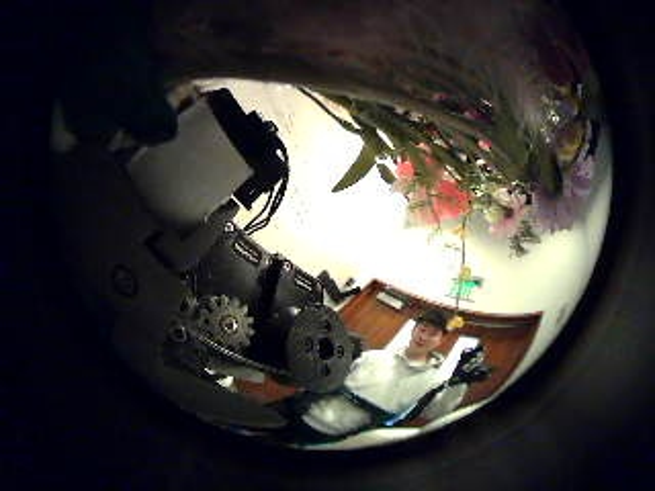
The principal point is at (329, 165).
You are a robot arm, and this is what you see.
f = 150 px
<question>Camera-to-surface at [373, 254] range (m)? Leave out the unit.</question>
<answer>1.58</answer>
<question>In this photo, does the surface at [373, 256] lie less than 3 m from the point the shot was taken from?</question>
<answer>Yes</answer>
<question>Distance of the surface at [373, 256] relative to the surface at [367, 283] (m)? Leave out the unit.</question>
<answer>0.32</answer>
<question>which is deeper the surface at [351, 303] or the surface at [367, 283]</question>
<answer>surface at [367, 283]</answer>
